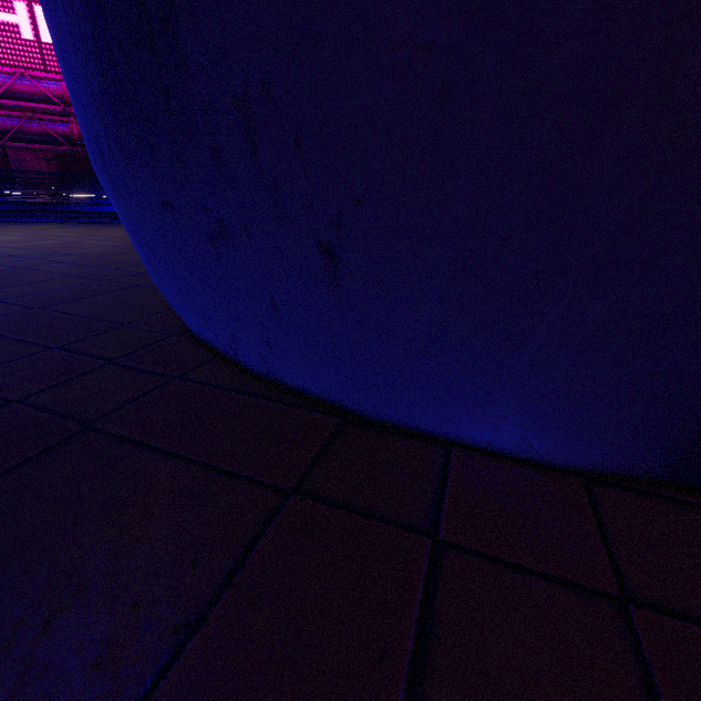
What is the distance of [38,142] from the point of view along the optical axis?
27430mm

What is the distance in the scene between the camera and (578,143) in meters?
0.66

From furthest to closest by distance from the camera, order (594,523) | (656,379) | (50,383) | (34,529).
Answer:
(50,383), (594,523), (34,529), (656,379)

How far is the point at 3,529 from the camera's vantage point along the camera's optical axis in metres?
0.94

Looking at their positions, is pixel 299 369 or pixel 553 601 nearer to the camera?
pixel 553 601

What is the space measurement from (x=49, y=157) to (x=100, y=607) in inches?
1595

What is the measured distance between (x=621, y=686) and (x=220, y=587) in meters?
0.85

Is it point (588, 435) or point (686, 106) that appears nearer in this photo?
point (686, 106)

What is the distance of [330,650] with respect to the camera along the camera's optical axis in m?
0.72

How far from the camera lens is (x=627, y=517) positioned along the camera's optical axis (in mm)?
1064

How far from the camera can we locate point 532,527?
102 centimetres

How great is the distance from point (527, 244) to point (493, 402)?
51 cm

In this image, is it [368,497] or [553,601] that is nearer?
[553,601]

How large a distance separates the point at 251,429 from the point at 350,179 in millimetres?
980

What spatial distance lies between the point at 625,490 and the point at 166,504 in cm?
145

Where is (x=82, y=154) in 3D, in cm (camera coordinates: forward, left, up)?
(3009, 2275, 1664)

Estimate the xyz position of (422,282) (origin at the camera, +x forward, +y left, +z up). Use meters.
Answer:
(0.95, -0.19, 0.18)

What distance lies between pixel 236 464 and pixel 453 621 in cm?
78

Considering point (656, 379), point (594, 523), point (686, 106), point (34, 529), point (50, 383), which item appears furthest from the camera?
point (50, 383)

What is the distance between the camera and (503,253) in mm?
828

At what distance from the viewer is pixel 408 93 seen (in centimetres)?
72

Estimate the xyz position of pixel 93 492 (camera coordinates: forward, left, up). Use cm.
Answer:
(107, 78, -43)

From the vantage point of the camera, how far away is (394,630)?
2.49 feet
